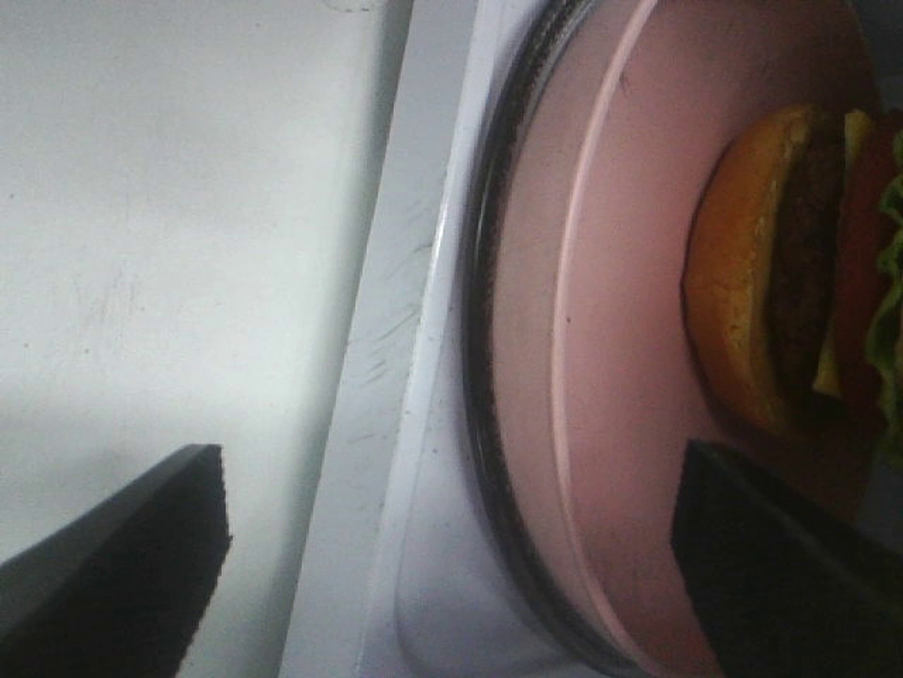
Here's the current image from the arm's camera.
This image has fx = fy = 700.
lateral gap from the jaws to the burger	right: 0.095 m
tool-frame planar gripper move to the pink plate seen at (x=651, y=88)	right: 0.057 m and up: 0.060 m
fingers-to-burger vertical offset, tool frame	up: 0.014 m
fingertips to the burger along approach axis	0.081 m
